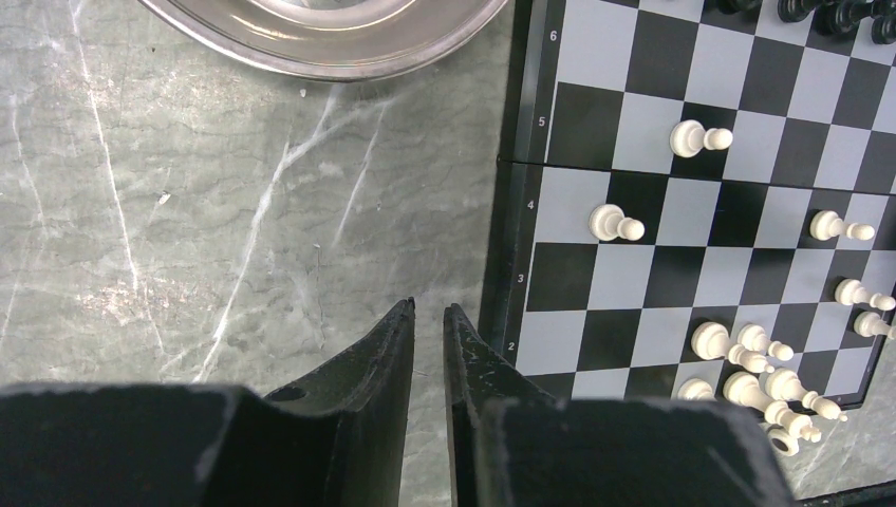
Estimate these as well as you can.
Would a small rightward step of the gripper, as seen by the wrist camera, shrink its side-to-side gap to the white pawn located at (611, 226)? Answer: yes
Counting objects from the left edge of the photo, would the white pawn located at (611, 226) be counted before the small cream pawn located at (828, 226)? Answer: yes
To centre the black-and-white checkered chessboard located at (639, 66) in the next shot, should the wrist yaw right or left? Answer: right
